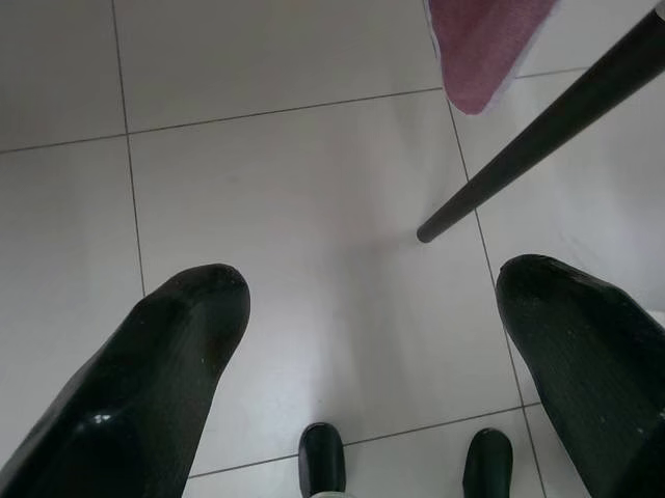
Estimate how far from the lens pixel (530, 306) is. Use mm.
The camera is 88 mm from pixel (530, 306).
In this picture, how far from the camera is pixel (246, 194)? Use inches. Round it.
Looks like 29 in.
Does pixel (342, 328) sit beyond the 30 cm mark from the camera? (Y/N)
Y.
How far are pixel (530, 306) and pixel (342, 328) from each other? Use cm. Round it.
About 62 cm.
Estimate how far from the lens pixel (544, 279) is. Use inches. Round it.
About 3 in.
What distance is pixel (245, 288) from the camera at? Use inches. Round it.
Close to 4 in.
